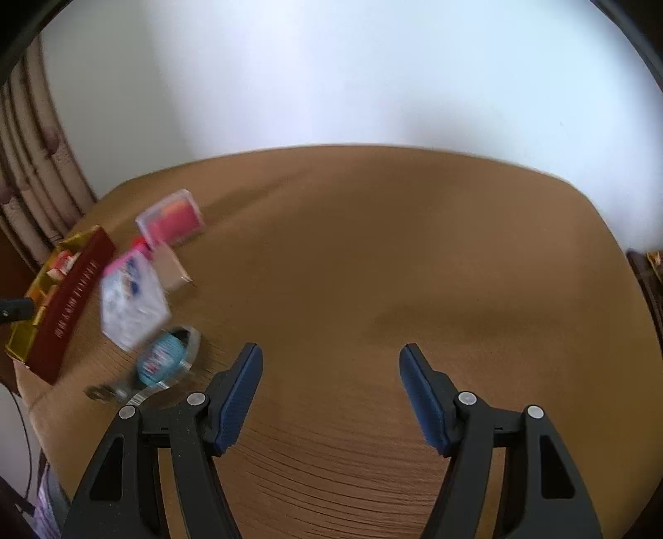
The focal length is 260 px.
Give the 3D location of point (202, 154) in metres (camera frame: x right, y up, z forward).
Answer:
(-0.281, 0.280, 0.463)

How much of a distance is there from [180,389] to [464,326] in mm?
198

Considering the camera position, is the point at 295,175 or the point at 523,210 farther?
the point at 295,175

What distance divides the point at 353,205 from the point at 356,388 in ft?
0.589

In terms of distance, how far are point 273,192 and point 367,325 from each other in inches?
8.29

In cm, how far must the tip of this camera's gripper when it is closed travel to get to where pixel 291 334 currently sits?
4.5

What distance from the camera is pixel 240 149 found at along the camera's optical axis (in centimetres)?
43.9

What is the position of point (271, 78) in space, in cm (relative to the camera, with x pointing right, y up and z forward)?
(-9.7, 33.5, 31.5)

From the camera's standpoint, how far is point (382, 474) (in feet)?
0.339

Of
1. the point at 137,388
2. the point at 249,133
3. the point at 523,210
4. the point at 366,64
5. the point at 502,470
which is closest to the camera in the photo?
the point at 502,470

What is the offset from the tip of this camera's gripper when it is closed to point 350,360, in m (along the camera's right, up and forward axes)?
(0.011, -0.011, 0.020)

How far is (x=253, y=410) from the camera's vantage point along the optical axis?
0.439 ft

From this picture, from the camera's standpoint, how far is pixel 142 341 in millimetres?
170

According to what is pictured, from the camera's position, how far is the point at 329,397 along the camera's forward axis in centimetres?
13.6

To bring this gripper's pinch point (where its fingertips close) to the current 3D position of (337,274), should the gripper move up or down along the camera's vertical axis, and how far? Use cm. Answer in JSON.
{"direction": "up", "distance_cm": 4.2}

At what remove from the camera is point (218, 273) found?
8.35 inches

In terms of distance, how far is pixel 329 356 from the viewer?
15.2cm

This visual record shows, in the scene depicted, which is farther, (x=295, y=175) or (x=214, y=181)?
(x=214, y=181)

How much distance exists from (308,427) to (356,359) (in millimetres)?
50

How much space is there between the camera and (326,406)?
0.132 m

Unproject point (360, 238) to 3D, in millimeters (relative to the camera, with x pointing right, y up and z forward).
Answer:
(26, 38, 218)

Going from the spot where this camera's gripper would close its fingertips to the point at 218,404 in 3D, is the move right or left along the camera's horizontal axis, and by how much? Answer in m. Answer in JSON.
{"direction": "left", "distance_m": 0.038}

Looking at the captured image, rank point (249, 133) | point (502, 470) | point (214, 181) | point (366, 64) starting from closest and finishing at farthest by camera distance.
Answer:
1. point (502, 470)
2. point (366, 64)
3. point (214, 181)
4. point (249, 133)

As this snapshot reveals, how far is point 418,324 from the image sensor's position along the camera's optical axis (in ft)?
0.521

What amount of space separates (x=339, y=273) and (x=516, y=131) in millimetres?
374

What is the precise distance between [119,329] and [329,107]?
406 millimetres

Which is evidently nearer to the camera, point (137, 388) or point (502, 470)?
point (502, 470)
